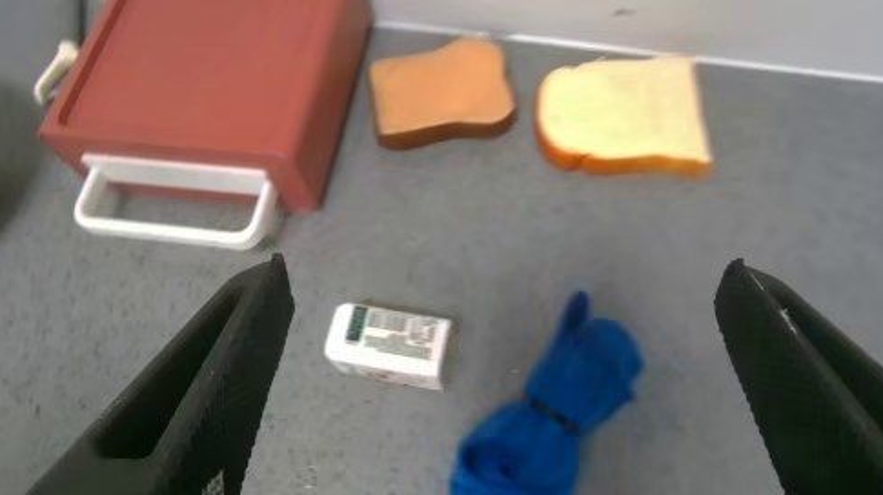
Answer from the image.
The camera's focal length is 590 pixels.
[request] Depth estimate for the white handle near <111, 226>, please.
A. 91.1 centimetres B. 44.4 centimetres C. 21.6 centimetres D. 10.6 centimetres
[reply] B
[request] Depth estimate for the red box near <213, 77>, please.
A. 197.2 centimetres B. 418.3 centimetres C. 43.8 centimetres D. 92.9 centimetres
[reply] C
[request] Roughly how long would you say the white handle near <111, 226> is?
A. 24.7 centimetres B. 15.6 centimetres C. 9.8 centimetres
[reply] B
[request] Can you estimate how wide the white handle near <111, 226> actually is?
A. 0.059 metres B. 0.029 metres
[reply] A
